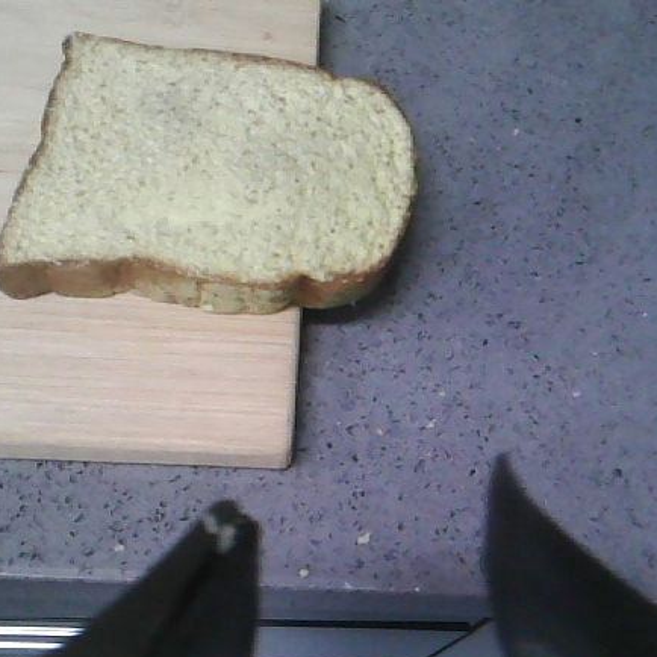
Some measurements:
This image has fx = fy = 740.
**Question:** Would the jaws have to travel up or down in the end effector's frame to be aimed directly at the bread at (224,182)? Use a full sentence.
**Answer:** In the end effector's frame, pointing straight at the bread at (224,182) requires the gripper to move up.

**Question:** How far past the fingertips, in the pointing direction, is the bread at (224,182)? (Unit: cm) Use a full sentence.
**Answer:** To be level with the bread at (224,182), the gripper must still advance 18.1 centimetres.

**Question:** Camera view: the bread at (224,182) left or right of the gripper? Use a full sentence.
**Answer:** With the gripper as reference, the bread at (224,182) sits to the left.

